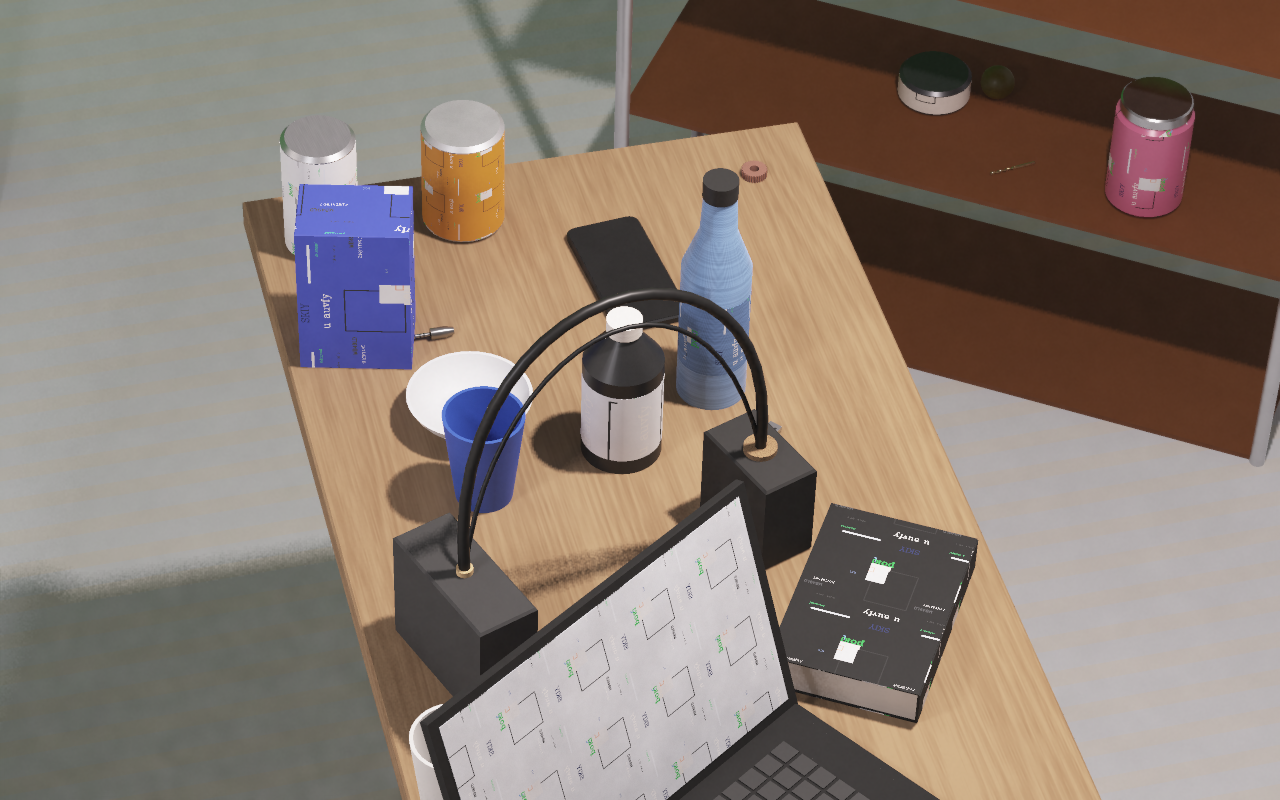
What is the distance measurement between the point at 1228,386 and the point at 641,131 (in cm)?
84.0

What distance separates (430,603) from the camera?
2.969 metres

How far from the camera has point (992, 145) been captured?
441.8 cm

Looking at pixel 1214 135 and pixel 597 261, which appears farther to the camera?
pixel 1214 135

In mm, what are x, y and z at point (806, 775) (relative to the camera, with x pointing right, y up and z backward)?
(128, -290, -2940)

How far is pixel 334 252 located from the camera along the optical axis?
10.467 ft

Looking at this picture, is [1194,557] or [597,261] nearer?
[597,261]

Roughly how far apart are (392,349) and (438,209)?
0.573 ft

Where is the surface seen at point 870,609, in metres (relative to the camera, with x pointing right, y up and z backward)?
(0.184, -0.167, -3.042)

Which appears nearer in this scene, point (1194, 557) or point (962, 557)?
point (962, 557)

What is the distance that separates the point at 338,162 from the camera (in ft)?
10.838

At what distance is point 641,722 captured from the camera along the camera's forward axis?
286.8cm

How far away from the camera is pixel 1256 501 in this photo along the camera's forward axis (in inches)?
173.37

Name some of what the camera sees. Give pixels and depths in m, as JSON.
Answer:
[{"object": "box", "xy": [355, 276], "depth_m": 3.209}, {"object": "cup", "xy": [461, 435], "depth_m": 3.155}]

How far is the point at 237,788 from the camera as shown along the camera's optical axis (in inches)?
159.44

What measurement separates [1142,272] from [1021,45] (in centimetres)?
47.1

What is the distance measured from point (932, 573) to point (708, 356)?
11.28 inches

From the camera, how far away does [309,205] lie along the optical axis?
126.21 inches
